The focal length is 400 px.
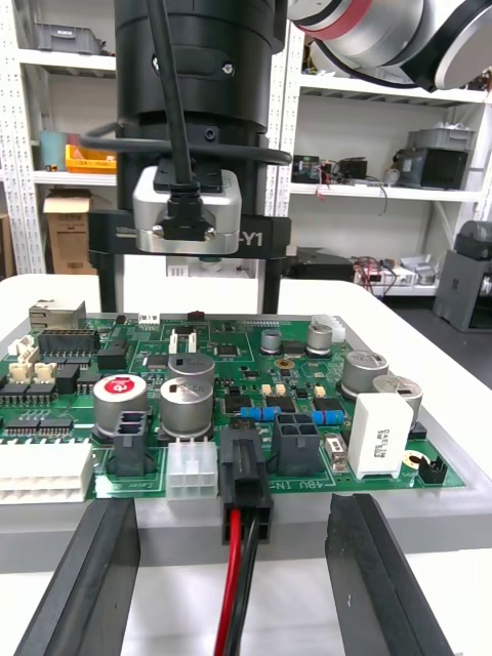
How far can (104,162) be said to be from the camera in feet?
7.382

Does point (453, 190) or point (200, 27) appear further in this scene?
point (453, 190)

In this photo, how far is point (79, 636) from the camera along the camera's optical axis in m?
0.068

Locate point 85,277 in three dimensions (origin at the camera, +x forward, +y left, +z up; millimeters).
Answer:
(844, 330, 104)

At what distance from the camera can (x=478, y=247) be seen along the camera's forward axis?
8.348 ft

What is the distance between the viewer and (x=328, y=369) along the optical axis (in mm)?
198

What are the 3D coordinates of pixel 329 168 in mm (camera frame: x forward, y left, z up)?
(2567, -556, 1013)

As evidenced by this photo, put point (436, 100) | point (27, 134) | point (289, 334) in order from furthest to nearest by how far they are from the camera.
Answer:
1. point (436, 100)
2. point (27, 134)
3. point (289, 334)

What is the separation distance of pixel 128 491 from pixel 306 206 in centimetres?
286.3

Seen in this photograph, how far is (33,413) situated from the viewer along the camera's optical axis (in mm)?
153

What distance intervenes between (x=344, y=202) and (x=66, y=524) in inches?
117.20

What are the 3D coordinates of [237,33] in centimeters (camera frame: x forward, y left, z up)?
(18.7, 0.2, 13.8)

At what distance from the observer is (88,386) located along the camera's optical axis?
172 millimetres

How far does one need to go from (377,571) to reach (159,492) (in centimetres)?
6.1

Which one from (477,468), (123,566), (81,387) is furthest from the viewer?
(81,387)

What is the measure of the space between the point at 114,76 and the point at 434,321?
8.300 ft

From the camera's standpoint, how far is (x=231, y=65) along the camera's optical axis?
19.0 centimetres

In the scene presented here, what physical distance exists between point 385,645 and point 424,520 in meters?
0.050

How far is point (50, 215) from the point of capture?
226.1 centimetres

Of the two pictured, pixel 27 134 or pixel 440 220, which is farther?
pixel 440 220

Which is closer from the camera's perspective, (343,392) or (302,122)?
(343,392)

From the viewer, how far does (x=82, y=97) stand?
239.3 centimetres

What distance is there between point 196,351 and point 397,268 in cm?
299.8
